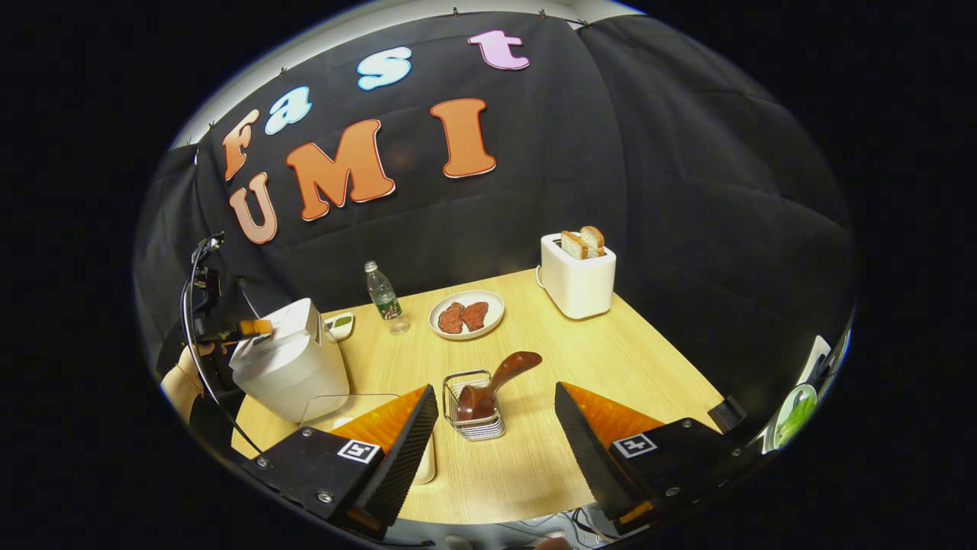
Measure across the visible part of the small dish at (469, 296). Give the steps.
Actual size ≈ 20.2 cm
Opposite edges: (429, 324), (504, 305)
Size in pixels = √((504 − 429)² + (324 − 305)²) = 77 px
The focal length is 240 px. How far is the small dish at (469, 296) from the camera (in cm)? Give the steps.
Distance = focal length × actual size / size in pixels = 240 × 20.2 / 77 = 63.0 cm
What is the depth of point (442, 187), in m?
0.680
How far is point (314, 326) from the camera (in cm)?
39.9
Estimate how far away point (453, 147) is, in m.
0.622
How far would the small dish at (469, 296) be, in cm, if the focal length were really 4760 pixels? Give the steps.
Distance = focal length × actual size / size in pixels = 4760 × 20.2 / 77 = 1248.7 cm
